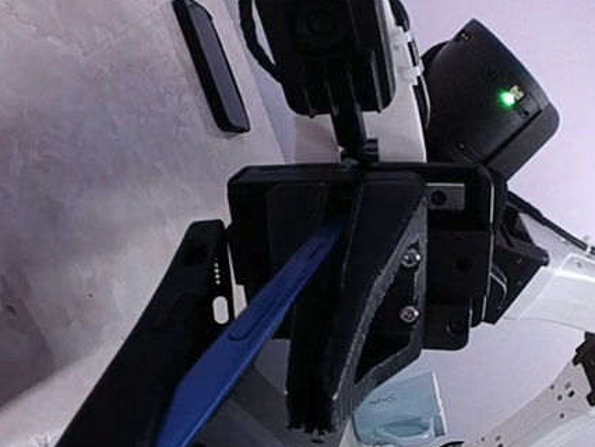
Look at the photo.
> Is point (x=81, y=10) more remote from the camera than the thin blue slab at (x=240, y=348)?
A. Yes B. No
A.
> Depth of point (x=442, y=386) from the viewer?
A. 1427mm B. 401mm C. 756mm
C.
> Where along the depth axis is point (x=442, y=204), counting from the camera?
A. 596mm B. 175mm C. 323mm D. 1100mm
B.
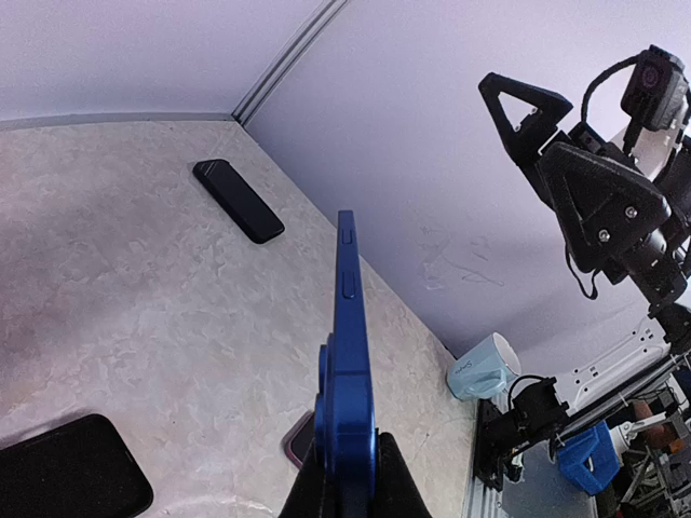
> Is point (x=219, y=101) more remote from the camera than the dark phone at (x=239, y=199)?
A. Yes B. No
A.
> Depth of point (x=129, y=331) from the viewer?
A. 284mm B. 148mm
A.
> Where along the depth axis is point (x=609, y=54), counting from the camera?
A. 774mm B. 330mm C. 505mm
C.
